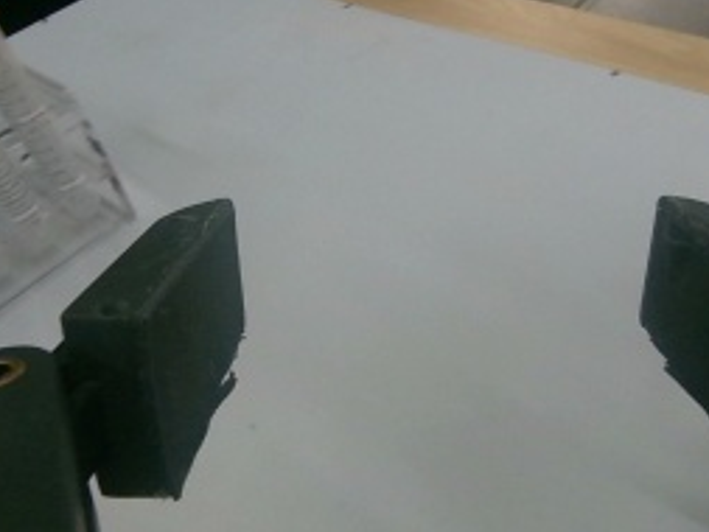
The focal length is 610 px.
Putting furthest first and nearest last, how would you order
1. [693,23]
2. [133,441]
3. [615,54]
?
1. [693,23]
2. [615,54]
3. [133,441]

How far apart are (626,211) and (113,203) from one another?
24.5 cm

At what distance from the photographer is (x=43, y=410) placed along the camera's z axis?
2.57 inches

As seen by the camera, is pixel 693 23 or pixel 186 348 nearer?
pixel 186 348

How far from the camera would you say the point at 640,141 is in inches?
11.96

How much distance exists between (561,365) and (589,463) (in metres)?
0.04

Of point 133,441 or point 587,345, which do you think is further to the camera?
point 587,345

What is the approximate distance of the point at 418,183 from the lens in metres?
0.30

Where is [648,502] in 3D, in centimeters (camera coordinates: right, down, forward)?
(9.5, 7.6, 19.2)

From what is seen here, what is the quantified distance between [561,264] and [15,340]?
0.775 feet

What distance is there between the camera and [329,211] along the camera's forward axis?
298 millimetres

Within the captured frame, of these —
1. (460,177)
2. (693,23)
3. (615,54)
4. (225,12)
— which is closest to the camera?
(460,177)

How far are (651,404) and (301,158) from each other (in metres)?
0.21

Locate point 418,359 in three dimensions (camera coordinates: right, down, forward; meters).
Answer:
(0.026, 0.036, 0.238)

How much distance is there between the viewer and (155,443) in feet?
0.25

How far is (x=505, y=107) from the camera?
336 mm

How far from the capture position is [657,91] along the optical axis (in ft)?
1.08

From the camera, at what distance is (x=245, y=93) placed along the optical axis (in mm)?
376

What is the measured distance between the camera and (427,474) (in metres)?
0.21

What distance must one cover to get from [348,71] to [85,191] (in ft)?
0.57

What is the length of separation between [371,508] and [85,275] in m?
0.17

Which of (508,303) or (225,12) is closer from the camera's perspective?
(508,303)

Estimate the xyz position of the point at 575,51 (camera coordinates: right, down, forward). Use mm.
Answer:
(153, -148, 403)
